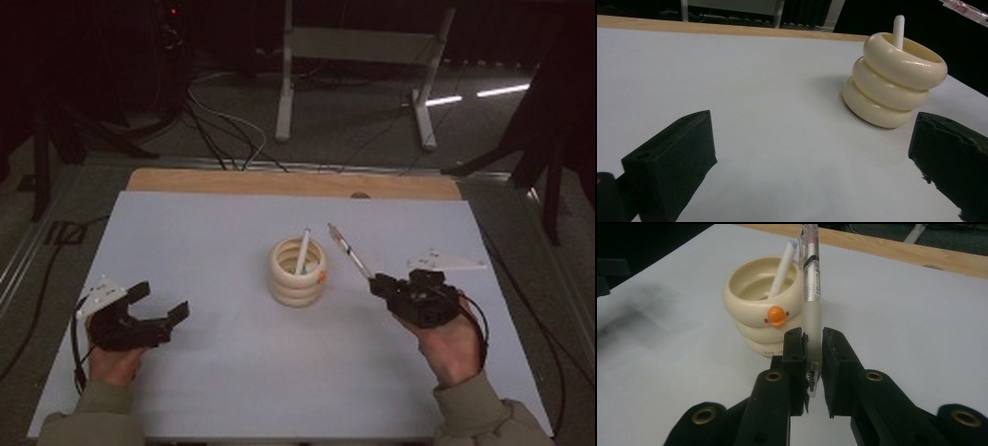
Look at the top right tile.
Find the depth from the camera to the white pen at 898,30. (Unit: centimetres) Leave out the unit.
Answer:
26.1
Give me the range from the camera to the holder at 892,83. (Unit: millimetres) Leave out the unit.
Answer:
234
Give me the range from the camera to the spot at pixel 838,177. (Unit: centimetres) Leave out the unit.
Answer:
19.4
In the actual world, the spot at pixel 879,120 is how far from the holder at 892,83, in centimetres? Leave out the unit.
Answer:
5.1
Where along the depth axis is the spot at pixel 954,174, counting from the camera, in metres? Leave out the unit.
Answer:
0.065
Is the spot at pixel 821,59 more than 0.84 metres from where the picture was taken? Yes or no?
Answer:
no
